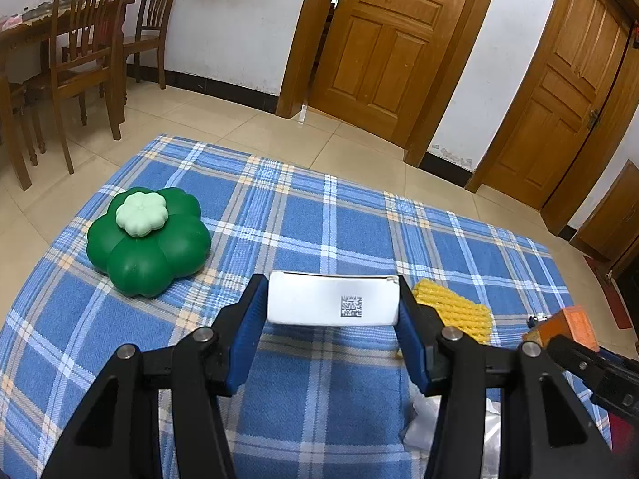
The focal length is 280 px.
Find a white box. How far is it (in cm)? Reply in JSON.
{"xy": [298, 298], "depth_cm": 9.8}
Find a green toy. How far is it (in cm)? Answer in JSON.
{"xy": [150, 239], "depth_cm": 15.0}
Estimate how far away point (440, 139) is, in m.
1.578
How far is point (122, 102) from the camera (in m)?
1.146
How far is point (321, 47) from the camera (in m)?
1.723
